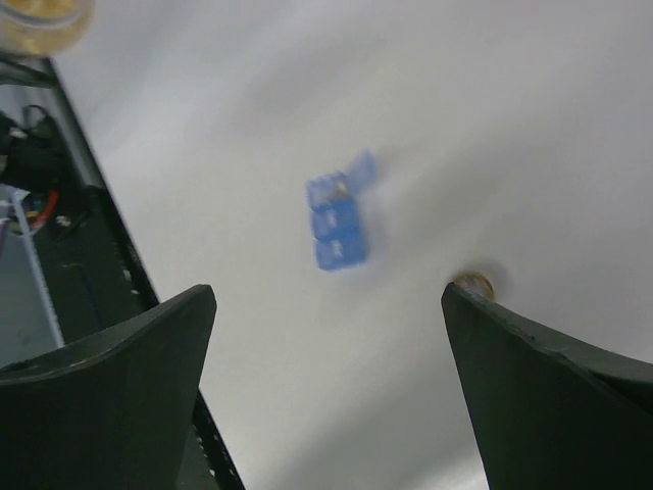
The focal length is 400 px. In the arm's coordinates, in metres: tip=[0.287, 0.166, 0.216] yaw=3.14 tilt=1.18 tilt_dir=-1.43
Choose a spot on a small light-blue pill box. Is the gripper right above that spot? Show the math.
Small light-blue pill box: pixel (337, 221)
Where the gripper would land: (414, 327)
Gap right in the image ~ -0.059 m
Gap up in the image ~ 0.093 m
Image right, in the arm's axes = (cos(yaw), sin(yaw)) = (cos(3.14), sin(3.14)) = (-1.000, 0.002)
Image up, in the arm's axes = (-sin(yaw), cos(yaw)) = (-0.002, -1.000)
Move = gap right * image right + gap up * image up = -0.059 * (-1.000, 0.002) + 0.093 * (-0.002, -1.000) = (0.059, -0.093) m
Goal = tip + move = (0.287, 0.166) + (0.059, -0.093) = (0.346, 0.073) m
Distance to move = sqrt(0.059**2 + (-0.093)**2) = 0.110 m
Lined up (within 0.02 m)? 0.110 >= 0.02, so no
